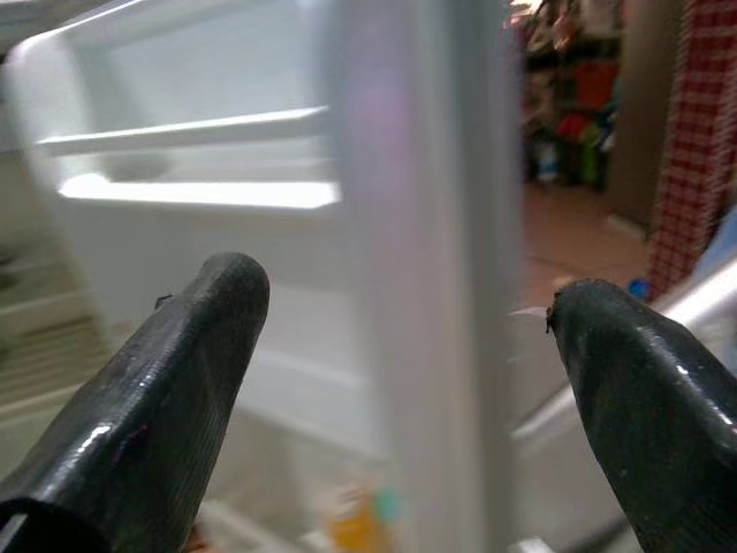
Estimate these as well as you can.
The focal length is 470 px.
Pixel column 305, row 22 sits 176 mm from the camera.
Pixel column 176, row 317 lies at roughly 72 mm from the camera.
Between pixel column 28, row 114 and pixel column 426, row 383, the one more in the foreground is pixel column 426, row 383.
The depth of pixel column 52, row 158 is 395 mm.
From where the picture was taken, pixel column 206, row 396 is about 72 mm away.
By my estimate, pixel column 426, row 391 is 278 mm from the camera.
The 3D distance between pixel column 206, row 396 and pixel column 176, row 317 comes to 13 mm.
